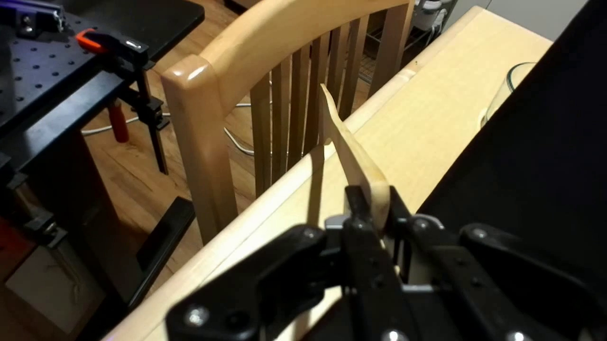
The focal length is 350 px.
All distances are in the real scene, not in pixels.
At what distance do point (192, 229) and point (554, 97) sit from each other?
1185 millimetres

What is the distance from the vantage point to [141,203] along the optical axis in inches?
47.91

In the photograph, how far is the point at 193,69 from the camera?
0.899ft

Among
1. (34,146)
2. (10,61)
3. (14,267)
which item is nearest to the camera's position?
(34,146)

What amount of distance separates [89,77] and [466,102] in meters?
0.512

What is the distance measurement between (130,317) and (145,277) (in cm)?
88.4

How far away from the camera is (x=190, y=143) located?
30.7 centimetres

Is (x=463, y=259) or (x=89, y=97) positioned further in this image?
(x=89, y=97)

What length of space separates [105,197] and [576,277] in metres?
0.714

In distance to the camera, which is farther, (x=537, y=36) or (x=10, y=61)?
(x=537, y=36)

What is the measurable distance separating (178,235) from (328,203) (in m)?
0.939

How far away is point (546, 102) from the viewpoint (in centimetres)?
20.1

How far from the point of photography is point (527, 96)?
209 millimetres

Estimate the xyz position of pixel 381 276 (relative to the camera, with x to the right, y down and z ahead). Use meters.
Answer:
(0.020, 0.028, 0.092)

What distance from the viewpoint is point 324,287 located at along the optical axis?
0.125m

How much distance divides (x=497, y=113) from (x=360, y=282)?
191 mm

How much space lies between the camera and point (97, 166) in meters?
1.282

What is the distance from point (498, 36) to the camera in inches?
26.59

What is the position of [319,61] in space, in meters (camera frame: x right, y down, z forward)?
(0.018, -0.155, 0.490)

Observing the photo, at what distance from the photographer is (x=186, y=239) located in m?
1.194

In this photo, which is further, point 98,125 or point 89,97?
point 98,125

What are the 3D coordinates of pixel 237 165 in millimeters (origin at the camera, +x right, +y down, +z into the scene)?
(-281, -26, 1408)

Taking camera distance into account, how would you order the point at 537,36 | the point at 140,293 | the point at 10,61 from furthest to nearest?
the point at 140,293, the point at 537,36, the point at 10,61
